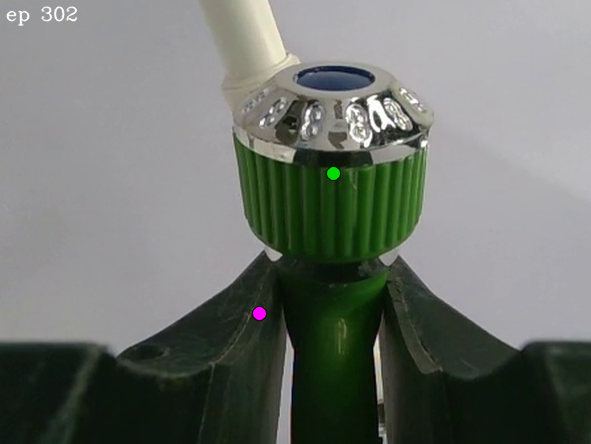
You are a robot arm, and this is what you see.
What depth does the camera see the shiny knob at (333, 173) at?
3.4 inches

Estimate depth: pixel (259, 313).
3.7 inches

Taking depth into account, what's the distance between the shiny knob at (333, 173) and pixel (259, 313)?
1.1 inches

